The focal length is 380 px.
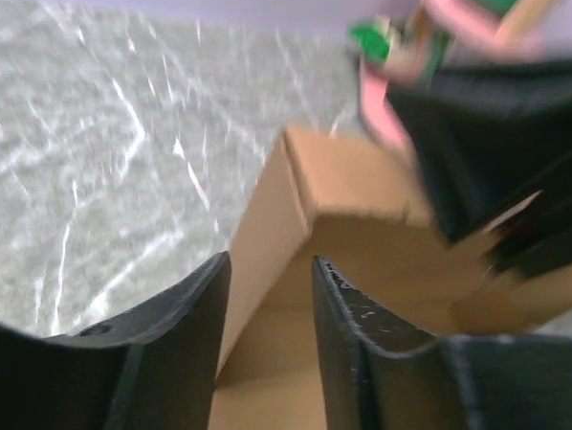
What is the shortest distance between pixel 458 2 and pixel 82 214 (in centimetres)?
49.8

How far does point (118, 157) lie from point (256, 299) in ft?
0.83

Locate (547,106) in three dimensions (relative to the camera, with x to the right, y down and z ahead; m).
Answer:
(0.072, -0.030, 0.102)

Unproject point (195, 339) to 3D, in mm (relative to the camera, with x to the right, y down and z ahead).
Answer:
(-22, 31, 92)

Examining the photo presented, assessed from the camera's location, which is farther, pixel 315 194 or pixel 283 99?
pixel 283 99

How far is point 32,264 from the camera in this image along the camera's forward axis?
0.27 metres

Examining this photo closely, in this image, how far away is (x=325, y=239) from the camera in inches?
6.66

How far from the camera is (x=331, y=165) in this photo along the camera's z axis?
16.4cm

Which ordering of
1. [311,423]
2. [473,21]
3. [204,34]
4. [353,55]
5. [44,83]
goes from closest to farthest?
[311,423]
[44,83]
[473,21]
[204,34]
[353,55]

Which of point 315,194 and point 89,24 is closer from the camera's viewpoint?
point 315,194

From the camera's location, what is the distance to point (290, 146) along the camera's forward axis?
16.4 centimetres

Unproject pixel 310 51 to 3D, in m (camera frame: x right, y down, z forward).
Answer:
(0.045, -0.299, 0.686)

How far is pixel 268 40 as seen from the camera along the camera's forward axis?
65.0 centimetres

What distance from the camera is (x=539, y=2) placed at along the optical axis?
0.39 metres

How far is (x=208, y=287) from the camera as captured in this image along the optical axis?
106mm

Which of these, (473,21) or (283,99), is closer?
(473,21)

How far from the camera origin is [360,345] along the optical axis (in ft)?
0.22

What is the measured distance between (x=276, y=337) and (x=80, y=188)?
214 mm

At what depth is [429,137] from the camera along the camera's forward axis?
16.4 centimetres

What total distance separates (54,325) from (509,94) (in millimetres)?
289

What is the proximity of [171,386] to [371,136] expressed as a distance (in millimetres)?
541

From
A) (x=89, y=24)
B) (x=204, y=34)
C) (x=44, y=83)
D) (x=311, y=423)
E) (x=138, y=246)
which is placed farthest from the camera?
(x=204, y=34)

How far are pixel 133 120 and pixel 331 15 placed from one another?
0.50m
